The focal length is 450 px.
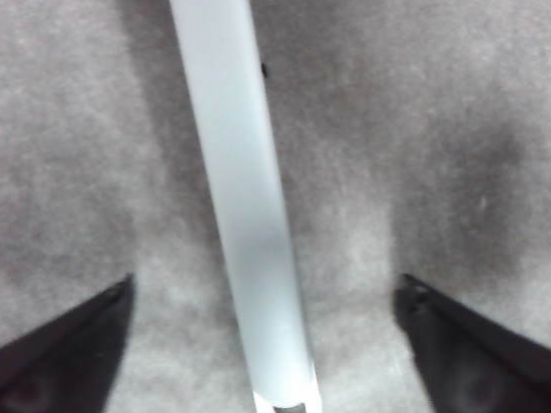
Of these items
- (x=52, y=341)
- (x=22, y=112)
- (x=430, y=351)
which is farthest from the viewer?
(x=22, y=112)

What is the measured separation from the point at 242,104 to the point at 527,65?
0.288ft

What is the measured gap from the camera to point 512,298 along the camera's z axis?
14.2 cm

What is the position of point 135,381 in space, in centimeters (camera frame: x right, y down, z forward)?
(-4.3, 5.4, 14.1)

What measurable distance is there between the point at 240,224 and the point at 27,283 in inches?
2.80

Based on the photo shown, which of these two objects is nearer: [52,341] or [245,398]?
[52,341]

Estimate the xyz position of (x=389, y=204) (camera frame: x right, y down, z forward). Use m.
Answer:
(0.034, 0.000, 0.138)

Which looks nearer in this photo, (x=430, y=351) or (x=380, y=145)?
(x=430, y=351)

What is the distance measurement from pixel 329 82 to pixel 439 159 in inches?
1.59

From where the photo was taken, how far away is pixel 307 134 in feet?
0.445

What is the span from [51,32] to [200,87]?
55 mm

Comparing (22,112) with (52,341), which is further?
(22,112)

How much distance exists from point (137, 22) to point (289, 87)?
48 millimetres

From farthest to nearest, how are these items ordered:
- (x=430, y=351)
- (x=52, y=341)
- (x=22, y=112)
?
(x=22, y=112) > (x=430, y=351) > (x=52, y=341)

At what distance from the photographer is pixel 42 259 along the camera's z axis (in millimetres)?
138

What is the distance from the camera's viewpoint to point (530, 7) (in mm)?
135

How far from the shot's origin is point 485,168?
13.9 cm

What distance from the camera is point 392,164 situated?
0.451 feet

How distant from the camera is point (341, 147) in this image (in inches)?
5.37

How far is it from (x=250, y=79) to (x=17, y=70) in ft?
0.241

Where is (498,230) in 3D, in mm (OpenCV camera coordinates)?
(68, 7, 140)

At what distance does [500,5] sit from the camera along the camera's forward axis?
0.444 ft

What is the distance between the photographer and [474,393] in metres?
0.097
